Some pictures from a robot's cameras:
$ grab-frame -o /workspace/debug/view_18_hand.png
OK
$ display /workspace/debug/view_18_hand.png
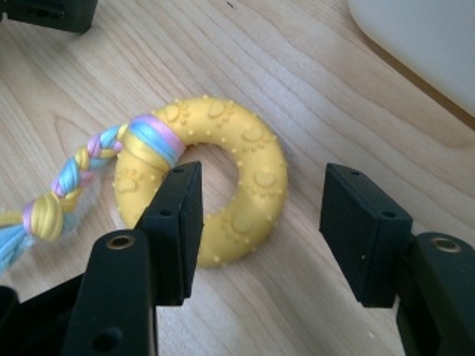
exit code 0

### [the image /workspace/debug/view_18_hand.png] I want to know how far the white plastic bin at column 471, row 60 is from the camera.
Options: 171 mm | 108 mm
108 mm

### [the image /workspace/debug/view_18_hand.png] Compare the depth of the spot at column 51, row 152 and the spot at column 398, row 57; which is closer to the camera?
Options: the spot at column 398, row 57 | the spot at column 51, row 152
the spot at column 398, row 57

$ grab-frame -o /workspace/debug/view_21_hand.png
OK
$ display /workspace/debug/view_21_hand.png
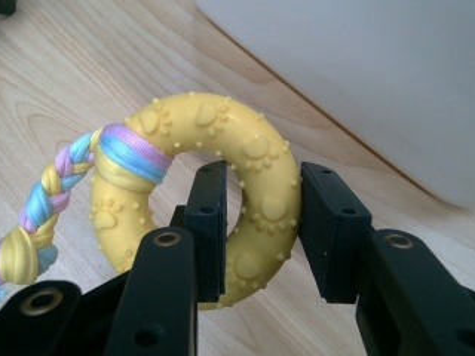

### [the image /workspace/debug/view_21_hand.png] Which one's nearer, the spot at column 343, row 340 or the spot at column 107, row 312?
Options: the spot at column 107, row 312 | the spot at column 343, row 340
the spot at column 107, row 312

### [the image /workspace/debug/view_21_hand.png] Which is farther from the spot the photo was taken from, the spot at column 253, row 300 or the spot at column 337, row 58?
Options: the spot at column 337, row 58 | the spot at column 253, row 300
the spot at column 253, row 300

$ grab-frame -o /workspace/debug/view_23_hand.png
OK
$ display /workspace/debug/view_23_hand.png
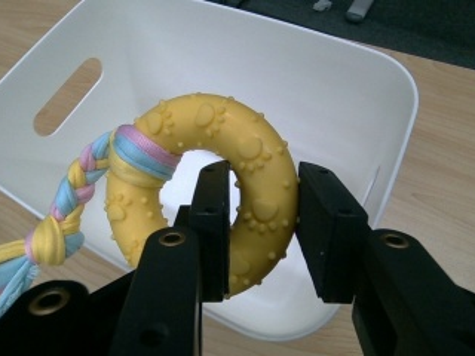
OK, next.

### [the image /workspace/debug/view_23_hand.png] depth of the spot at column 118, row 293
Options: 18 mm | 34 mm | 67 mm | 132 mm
67 mm

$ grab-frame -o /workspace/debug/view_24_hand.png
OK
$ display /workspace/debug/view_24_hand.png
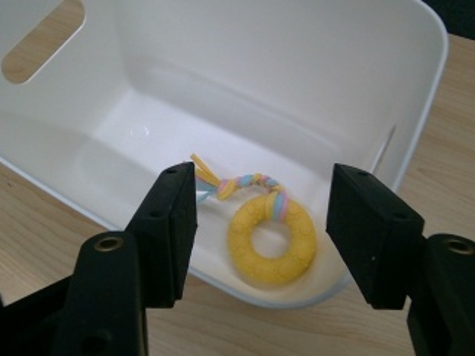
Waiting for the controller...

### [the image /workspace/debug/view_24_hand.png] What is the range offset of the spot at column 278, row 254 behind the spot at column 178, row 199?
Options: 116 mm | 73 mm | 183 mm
183 mm

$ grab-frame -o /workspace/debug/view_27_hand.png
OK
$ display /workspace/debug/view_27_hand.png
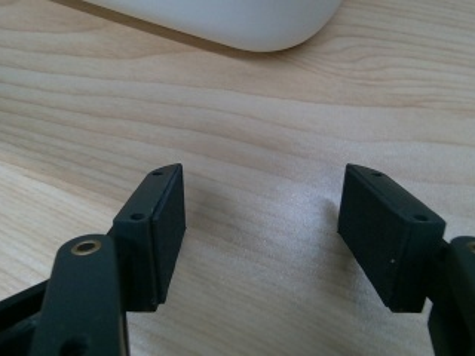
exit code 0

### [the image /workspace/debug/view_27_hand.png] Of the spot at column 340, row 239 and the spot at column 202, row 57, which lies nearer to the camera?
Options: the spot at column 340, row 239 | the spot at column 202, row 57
the spot at column 340, row 239

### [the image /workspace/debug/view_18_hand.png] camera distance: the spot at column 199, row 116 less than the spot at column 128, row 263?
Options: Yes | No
No

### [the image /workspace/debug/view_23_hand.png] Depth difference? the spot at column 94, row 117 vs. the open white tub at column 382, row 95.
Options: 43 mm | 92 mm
92 mm

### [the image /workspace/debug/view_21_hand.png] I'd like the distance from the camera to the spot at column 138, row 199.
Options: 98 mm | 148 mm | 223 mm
98 mm

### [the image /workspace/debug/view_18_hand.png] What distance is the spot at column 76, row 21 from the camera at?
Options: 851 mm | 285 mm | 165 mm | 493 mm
165 mm

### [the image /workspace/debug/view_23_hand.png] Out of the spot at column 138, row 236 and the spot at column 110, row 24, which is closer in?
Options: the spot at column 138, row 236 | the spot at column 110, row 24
the spot at column 138, row 236

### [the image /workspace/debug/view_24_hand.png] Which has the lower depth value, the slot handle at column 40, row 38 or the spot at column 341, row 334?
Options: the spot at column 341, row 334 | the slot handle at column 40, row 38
the spot at column 341, row 334

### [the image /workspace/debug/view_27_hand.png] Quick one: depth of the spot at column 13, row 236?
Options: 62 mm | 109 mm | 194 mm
109 mm

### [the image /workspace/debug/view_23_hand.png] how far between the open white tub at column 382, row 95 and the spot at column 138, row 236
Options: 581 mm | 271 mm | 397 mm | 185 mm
185 mm

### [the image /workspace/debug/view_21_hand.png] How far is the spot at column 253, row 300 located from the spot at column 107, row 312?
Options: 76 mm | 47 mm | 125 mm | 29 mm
125 mm

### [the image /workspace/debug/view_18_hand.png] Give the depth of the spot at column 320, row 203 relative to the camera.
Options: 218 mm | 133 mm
133 mm

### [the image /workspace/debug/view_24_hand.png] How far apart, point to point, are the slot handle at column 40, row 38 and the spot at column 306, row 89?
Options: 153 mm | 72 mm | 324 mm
324 mm

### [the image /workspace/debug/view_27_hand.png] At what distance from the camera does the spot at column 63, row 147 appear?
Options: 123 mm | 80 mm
123 mm

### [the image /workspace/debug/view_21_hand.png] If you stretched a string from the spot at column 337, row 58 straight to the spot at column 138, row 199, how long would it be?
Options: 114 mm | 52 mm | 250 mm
114 mm

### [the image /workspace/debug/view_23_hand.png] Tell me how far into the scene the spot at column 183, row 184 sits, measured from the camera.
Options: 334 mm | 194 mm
334 mm

